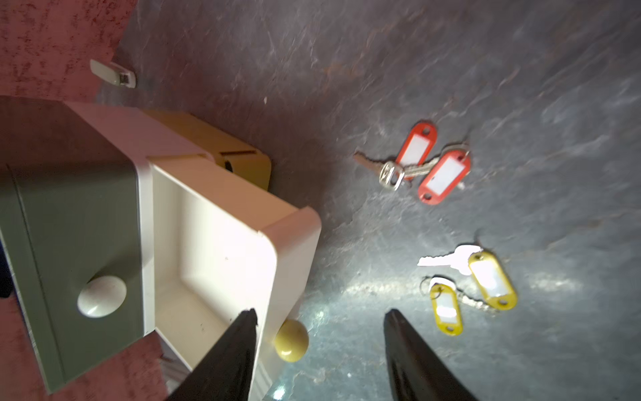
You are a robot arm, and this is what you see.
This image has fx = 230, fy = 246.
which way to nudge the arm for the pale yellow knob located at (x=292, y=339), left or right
Left, I think.
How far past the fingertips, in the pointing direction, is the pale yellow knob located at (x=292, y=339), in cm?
Around 5.3 centimeters to go.
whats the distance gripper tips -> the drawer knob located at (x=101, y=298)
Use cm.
About 19.4 centimeters from the drawer knob located at (x=101, y=298).
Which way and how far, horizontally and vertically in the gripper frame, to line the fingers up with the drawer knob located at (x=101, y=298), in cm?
To line the gripper up with the drawer knob located at (x=101, y=298) in its own frame, it should move 17.3 centimeters left and 6.1 centimeters down.
